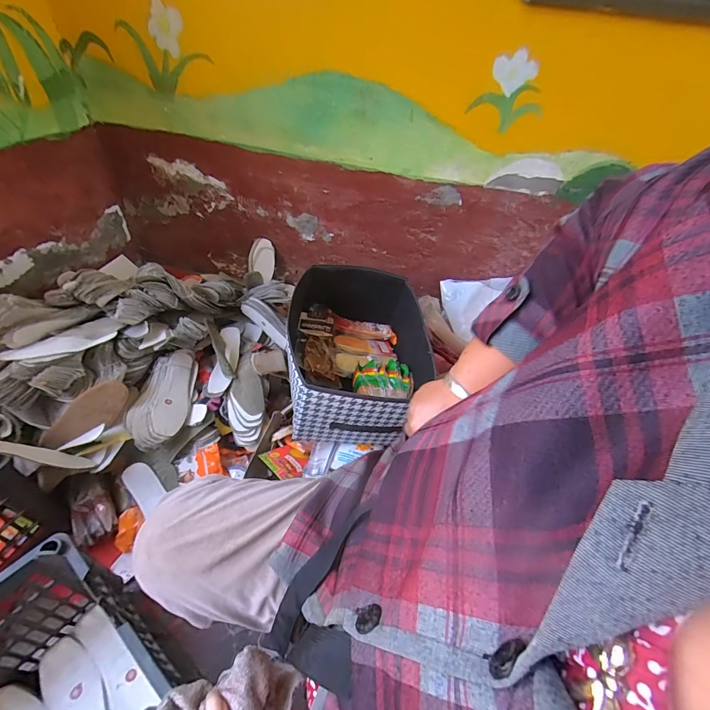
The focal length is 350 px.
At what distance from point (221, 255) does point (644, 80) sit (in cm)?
145.4

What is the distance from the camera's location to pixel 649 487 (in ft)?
0.368

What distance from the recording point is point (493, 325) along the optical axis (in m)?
0.341

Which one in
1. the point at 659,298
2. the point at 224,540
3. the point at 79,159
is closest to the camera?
the point at 659,298

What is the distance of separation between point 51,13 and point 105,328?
99.8 cm

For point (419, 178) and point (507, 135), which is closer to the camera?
point (507, 135)

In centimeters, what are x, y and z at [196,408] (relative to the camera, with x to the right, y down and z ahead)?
(-36.9, 12.6, 82.0)

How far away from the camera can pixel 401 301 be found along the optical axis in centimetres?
98.5

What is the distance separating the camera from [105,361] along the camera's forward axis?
2.651 feet

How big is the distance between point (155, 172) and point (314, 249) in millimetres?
637

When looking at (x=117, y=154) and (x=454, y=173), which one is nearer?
(x=454, y=173)

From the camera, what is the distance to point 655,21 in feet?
2.643

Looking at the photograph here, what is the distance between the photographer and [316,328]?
3.114 ft

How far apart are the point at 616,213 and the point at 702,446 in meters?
0.231

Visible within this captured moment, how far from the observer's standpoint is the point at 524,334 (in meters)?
0.334

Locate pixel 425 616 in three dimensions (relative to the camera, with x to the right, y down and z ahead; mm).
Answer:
(35, 131, 176)

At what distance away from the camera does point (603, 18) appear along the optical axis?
0.775m

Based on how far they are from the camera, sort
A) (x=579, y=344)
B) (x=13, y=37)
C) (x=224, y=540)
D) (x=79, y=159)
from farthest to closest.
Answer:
(x=79, y=159) → (x=13, y=37) → (x=224, y=540) → (x=579, y=344)

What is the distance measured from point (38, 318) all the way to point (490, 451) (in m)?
0.939

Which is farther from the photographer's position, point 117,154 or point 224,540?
point 117,154

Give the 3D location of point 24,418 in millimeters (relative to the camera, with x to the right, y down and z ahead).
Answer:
(-686, 131, 727)

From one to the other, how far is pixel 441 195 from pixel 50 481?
1.223 m

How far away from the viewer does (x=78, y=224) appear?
4.077 ft
